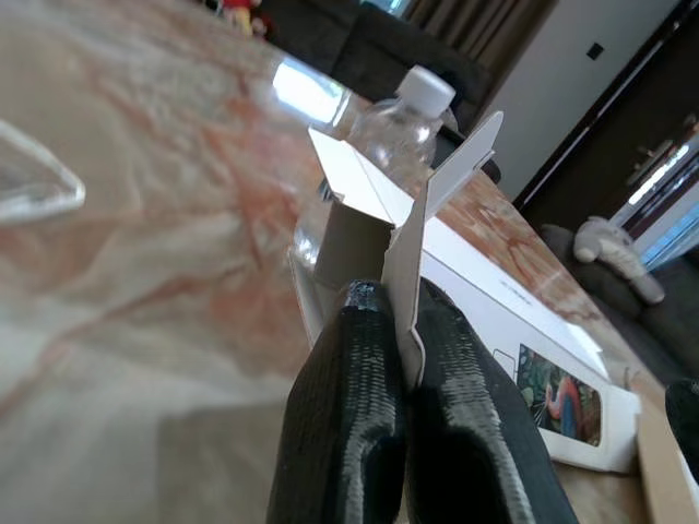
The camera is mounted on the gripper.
If I'm looking through this camera, how far away is the point at x=137, y=263?
a: 13.5cm b: 21.0cm
b
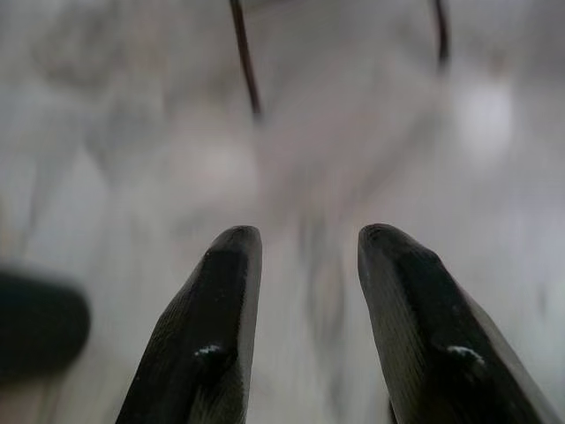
If I'm looking through this camera, how far away is the point at x=279, y=102?
a: 82.9cm b: 17.8cm c: 38.4cm
a
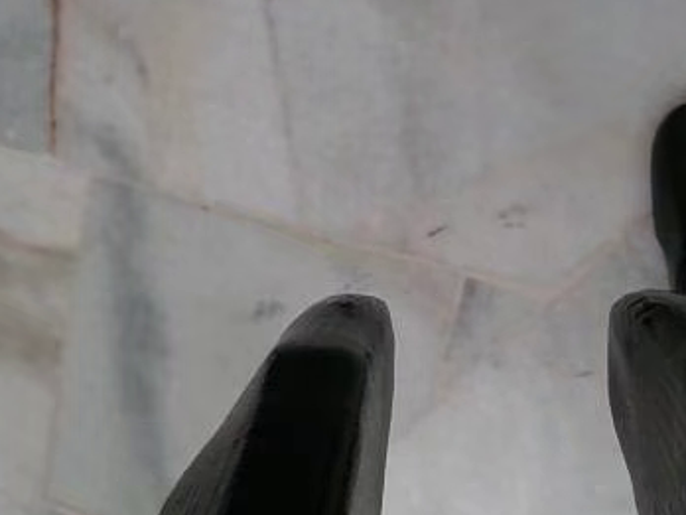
If I'm looking through this camera, how far away is the point at x=612, y=81?
a: 12.2cm b: 26.6cm c: 58.3cm
c
